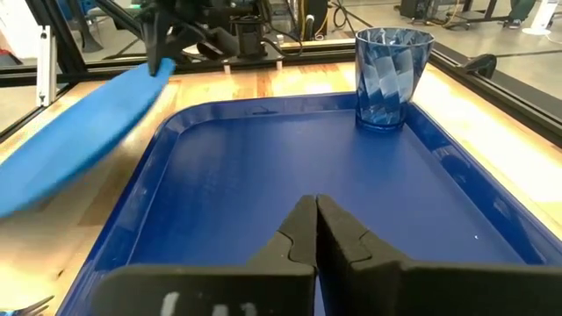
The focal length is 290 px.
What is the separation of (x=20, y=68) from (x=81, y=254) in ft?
1.947

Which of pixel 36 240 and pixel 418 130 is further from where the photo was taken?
pixel 418 130

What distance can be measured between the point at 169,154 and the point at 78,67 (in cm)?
40.7

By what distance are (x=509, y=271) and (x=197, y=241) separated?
240mm

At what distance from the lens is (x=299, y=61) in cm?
56.8

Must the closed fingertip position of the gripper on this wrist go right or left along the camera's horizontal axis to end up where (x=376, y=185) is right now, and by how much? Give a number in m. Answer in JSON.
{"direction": "right", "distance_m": 0.084}

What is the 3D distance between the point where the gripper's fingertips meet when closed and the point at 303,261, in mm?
49

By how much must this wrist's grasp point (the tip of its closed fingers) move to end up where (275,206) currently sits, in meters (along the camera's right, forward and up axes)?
(-0.016, 0.163, -0.025)

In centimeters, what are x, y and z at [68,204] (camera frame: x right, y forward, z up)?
(-22.0, 29.6, -4.5)

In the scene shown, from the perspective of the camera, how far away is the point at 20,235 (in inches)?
10.49

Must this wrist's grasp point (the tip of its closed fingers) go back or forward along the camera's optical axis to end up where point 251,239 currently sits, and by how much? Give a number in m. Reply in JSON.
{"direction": "forward", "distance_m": 0.135}

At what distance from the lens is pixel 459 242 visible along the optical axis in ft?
0.742

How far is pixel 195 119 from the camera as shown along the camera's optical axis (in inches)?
15.94

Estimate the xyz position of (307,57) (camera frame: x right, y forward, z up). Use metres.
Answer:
(0.053, 0.562, 0.201)

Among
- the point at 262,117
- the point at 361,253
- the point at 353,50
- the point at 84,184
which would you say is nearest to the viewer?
the point at 361,253

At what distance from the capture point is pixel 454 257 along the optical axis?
216 mm

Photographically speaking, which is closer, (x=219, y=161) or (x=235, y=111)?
(x=219, y=161)

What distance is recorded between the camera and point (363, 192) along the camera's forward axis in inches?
10.91

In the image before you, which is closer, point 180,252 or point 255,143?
point 180,252

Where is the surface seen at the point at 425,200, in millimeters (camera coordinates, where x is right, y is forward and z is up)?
(133, 263, -37)

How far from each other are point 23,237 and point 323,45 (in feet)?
1.851

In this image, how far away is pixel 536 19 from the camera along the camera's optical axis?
8.148 feet

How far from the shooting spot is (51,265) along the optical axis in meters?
0.238

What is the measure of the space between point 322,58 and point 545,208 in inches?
16.72

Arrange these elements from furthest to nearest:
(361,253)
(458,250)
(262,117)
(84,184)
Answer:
1. (262,117)
2. (84,184)
3. (458,250)
4. (361,253)

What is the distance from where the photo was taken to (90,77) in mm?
585

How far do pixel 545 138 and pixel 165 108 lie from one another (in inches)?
20.06
